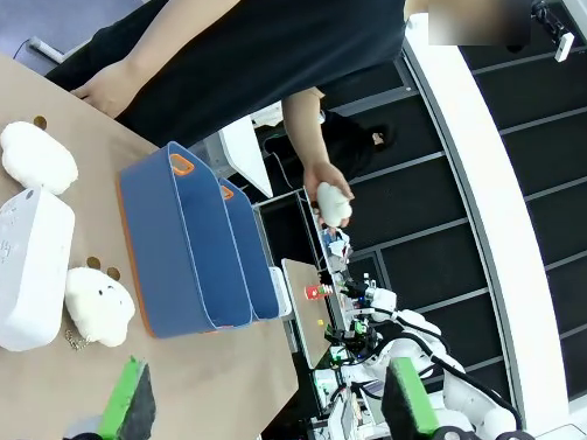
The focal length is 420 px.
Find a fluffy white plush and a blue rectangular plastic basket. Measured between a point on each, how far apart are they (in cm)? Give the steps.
Fluffy white plush: pixel (35, 158), depth ≈ 37.8 cm
Blue rectangular plastic basket: pixel (190, 285), depth ≈ 52.9 cm
Gap across the image ≈ 19.4 cm
Depth gap = 52.9 - 37.8 = 15.1 cm
Distance = √(gap across the image² + depth gap²) = √(19.4² + 15.1²) = 24.6 cm
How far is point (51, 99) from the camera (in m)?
0.479
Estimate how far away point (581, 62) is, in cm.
370.7
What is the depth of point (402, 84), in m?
4.716
